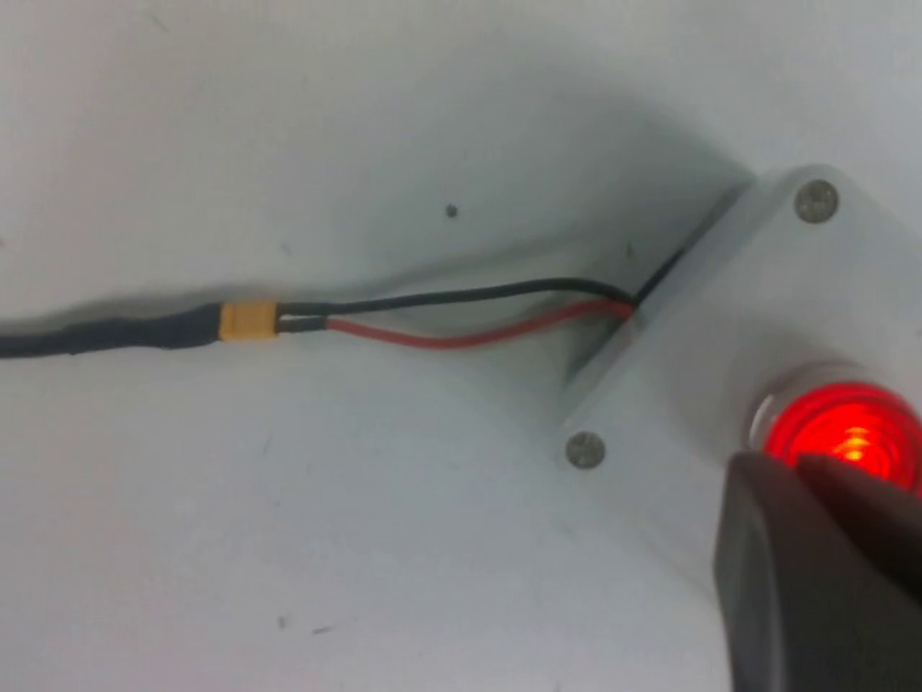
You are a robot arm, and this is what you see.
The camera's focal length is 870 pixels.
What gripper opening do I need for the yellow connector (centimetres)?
1 centimeter.
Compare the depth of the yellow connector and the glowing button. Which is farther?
The yellow connector.
